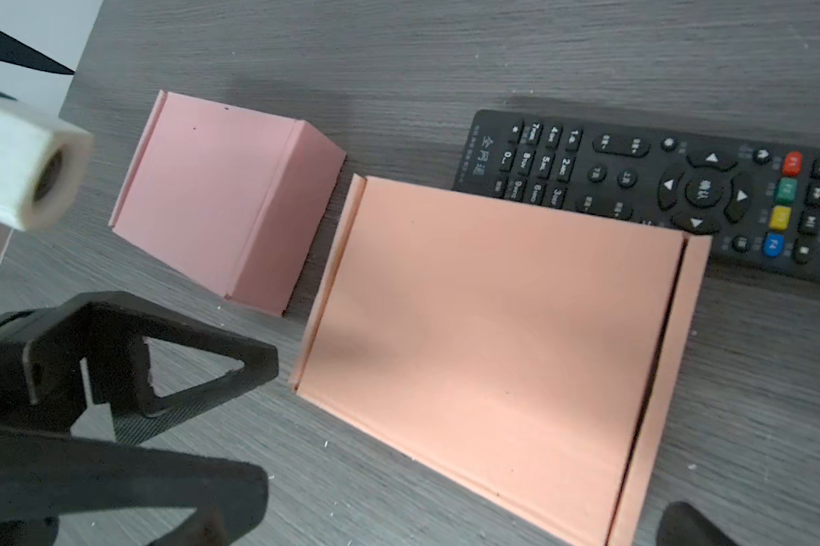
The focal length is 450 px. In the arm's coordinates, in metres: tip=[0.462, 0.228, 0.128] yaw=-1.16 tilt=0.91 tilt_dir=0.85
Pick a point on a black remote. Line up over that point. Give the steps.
Black remote: pixel (735, 192)
Where the gripper would land: (538, 489)
Offset right in the image ≈ 0.077 m
Offset up in the image ≈ 0.096 m
Image right, in the arm's axes = (cos(yaw), sin(yaw)) = (cos(-1.16), sin(-1.16)) = (0.399, -0.917)
Image up, in the arm's axes = (-sin(yaw), cos(yaw)) = (0.917, 0.399)
Move = offset right × image right + offset up × image up = 0.077 × (0.399, -0.917) + 0.096 × (0.917, 0.399) = (0.119, -0.032) m
Target = tip + move = (0.462, 0.228) + (0.119, -0.032) = (0.581, 0.196) m
Distance to move = √(0.119² + (-0.032)²) = 0.123 m
Lined up already (within 0.02 m)? 0.123 ≥ 0.02, so no
